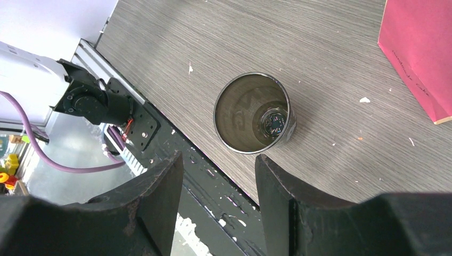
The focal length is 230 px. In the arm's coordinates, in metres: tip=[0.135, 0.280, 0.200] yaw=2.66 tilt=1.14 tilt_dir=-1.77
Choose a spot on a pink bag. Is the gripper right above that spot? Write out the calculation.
Pink bag: at (414, 38)
Spot straight below the gripper: (293, 166)
Gap right in the image ≈ 0.126 m
Gap up in the image ≈ 0.094 m
Image right, in the arm's axes = (cos(yaw), sin(yaw)) = (cos(2.66), sin(2.66)) = (-0.886, 0.463)
Image up, in the arm's axes = (-sin(yaw), cos(yaw)) = (-0.463, -0.886)
Move = gap right × image right + gap up × image up = 0.126 × (-0.886, 0.463) + 0.094 × (-0.463, -0.886) = (-0.155, -0.025) m
Target = tip + move = (0.135, 0.280) + (-0.155, -0.025) = (-0.020, 0.255) m
Distance to move = √((-0.155)² + (-0.025)²) = 0.157 m
Lined up (within 0.02 m)? 0.157 ≥ 0.02, so no
